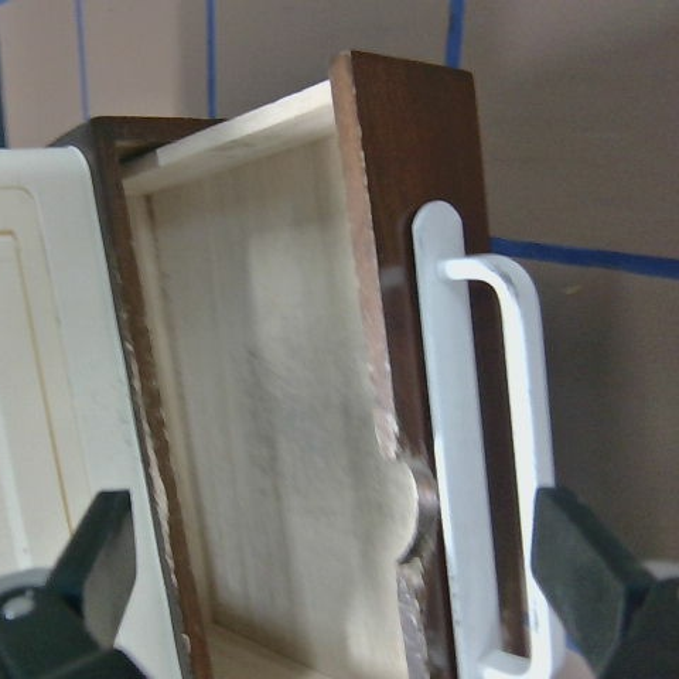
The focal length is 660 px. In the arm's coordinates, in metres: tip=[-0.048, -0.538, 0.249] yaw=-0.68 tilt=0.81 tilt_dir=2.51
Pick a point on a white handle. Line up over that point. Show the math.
White handle: pixel (446, 269)
Going straight down, the gripper lands at: (528, 403)
Error right in the image ≈ -0.030 m
Error up in the image ≈ 0.043 m
Image right, in the arm's axes = (cos(yaw), sin(yaw)) = (cos(-0.68), sin(-0.68)) = (0.778, -0.629)
Image up, in the arm's axes = (-sin(yaw), cos(yaw)) = (0.629, 0.778)
Move = error right * image right + error up * image up = -0.030 * (0.778, -0.629) + 0.043 * (0.629, 0.778) = (0.004, 0.052) m
New position = tip + move = (-0.048, -0.538) + (0.004, 0.052) = (-0.044, -0.486) m
Distance to move = sqrt(0.004^2 + 0.052^2) = 0.052 m
Lined up before the move (within 0.02 m)? 0.052 >= 0.02, so no
